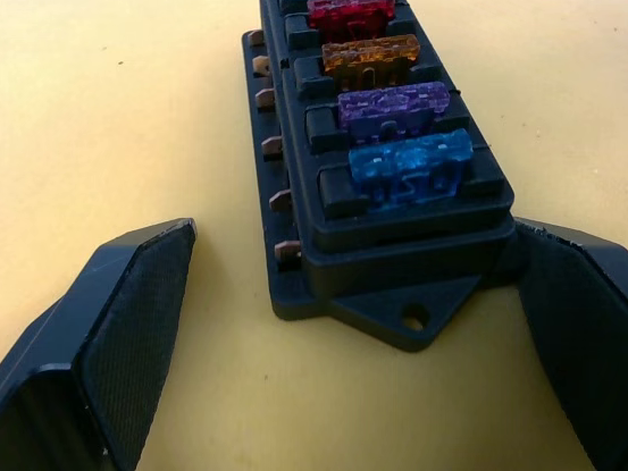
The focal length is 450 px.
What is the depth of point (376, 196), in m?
0.08
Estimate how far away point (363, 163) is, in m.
0.08
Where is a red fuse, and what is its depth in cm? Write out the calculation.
Location: (348, 17)
Edge pixels: (309, 23), (394, 11)
Span in the image = √((394 − 309)² + (23 − 11)²) = 86 px
Actual span ≈ 2.3 cm
Distance from the camera = focal length × actual span / span in the image = 450 × 2.3 / 86 = 12.0 cm
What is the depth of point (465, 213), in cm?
8.2
